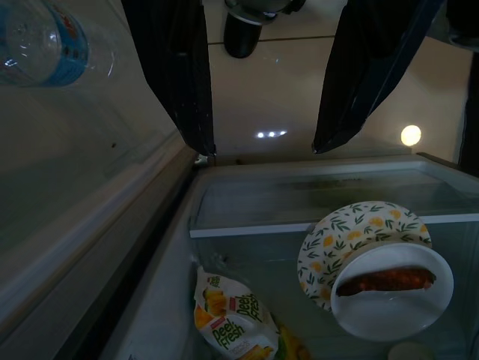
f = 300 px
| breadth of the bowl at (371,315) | 0.121 meters |
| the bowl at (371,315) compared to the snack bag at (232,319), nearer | the snack bag |
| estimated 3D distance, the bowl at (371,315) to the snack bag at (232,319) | 0.156 meters |
